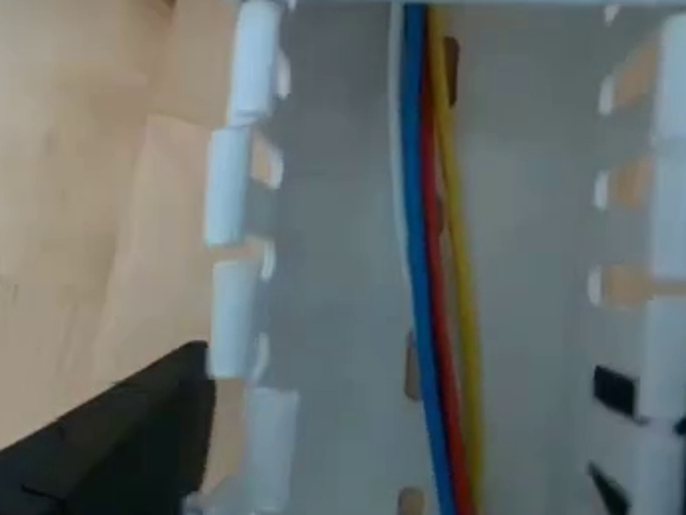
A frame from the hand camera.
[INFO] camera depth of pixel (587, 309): 11 centimetres.
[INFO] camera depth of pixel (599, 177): 11 centimetres.
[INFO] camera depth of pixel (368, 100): 11 centimetres.
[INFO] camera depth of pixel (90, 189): 12 centimetres.
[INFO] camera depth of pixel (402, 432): 11 centimetres.
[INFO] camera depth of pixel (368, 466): 11 centimetres.
